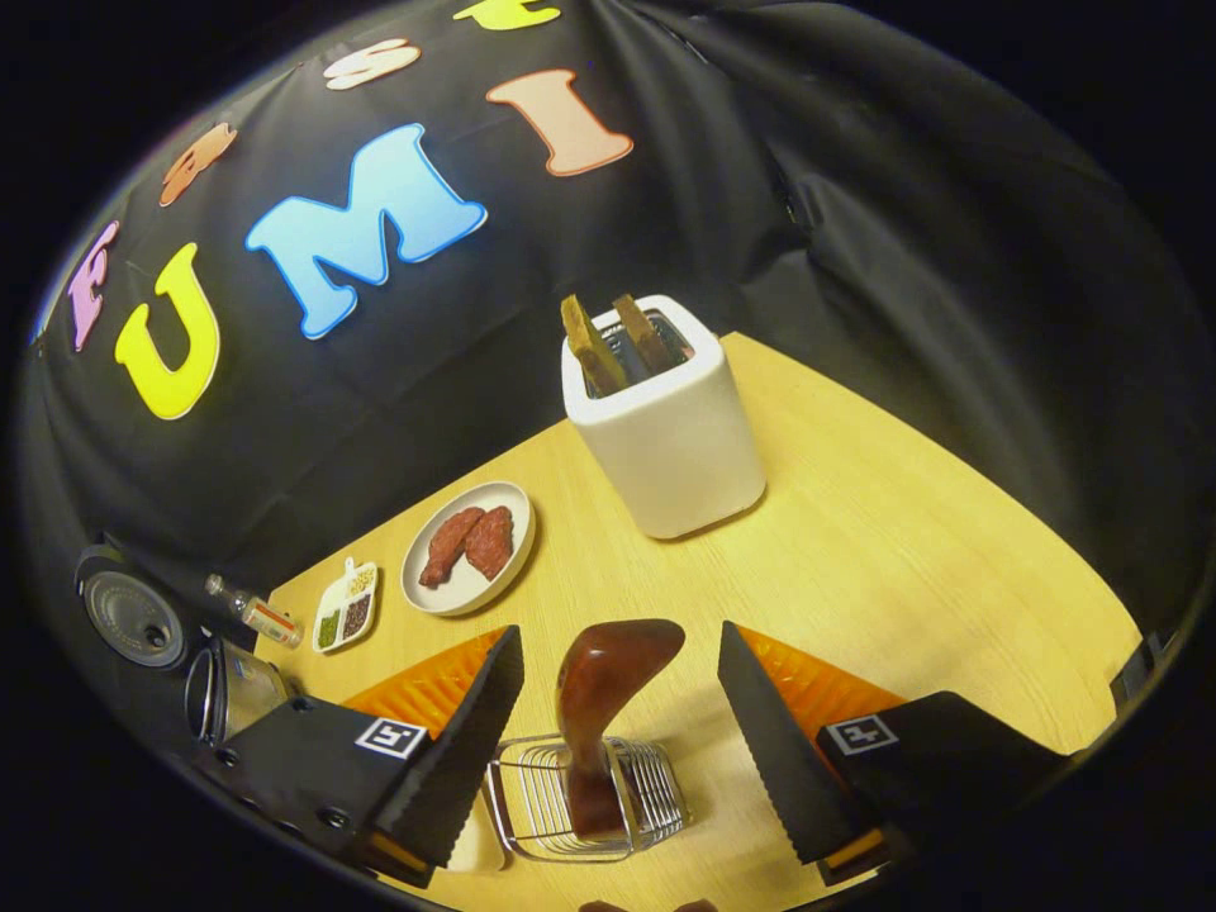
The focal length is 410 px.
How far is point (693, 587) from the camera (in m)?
0.29
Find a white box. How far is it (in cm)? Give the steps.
Position in the image: (668, 431)
Opposite edges: (585, 443), (737, 385)
Size in the image = √((737 − 585)² + (443 − 385)²) = 163 px
True size ≈ 10.4 cm
Distance from the camera = focal length × true size ÷ size in the image = 410 × 10.4 ÷ 163 = 26.2 cm
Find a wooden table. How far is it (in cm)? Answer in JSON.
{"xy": [921, 570], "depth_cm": 21.0}
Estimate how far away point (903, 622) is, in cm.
19.3
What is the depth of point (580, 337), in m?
0.24
